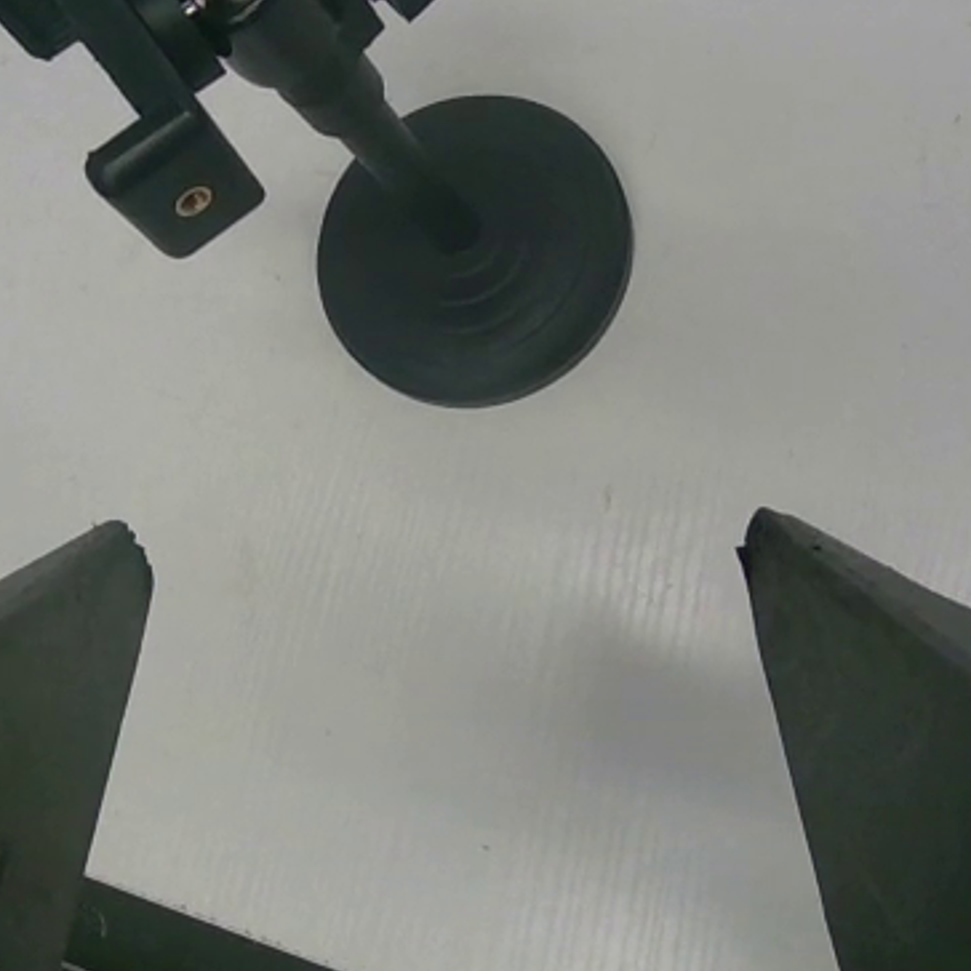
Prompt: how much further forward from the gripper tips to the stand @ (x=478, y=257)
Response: 0.18 m forward.

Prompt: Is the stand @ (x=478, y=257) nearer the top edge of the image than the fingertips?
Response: Yes.

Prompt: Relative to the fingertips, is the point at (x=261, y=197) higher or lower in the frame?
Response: Higher.

